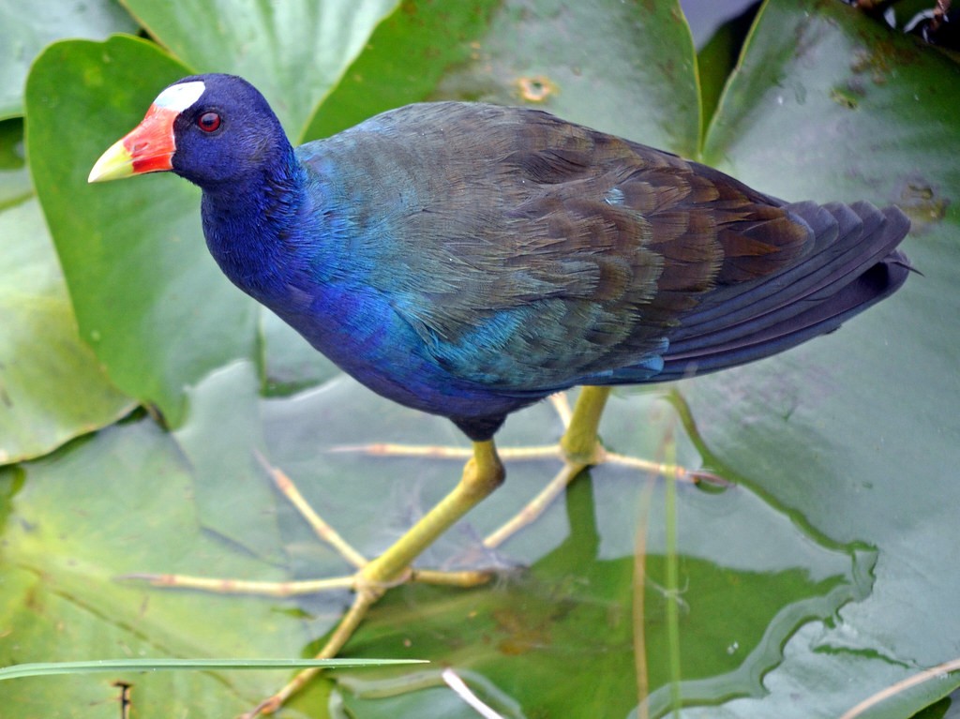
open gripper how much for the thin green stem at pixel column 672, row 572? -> 0.004 m
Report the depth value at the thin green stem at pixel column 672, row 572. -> 0.539 m
